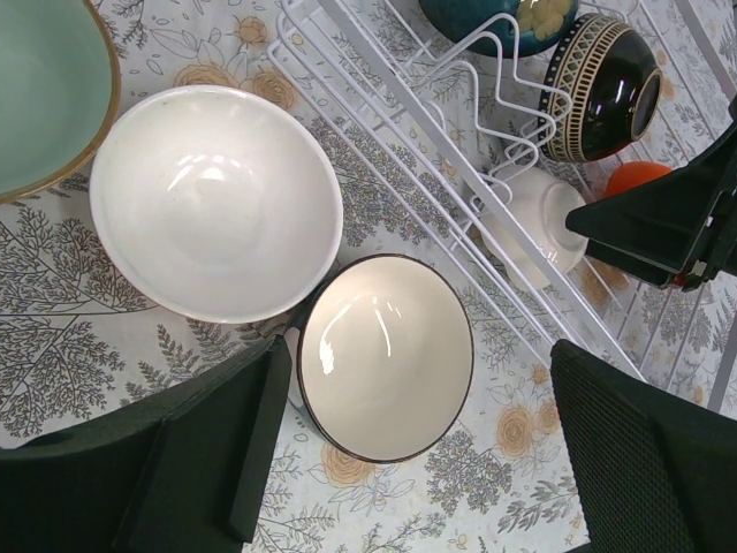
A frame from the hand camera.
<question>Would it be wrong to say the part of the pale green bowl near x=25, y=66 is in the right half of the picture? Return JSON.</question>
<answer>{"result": "yes"}</answer>
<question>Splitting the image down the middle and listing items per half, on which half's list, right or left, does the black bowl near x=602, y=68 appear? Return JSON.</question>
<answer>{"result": "right"}</answer>
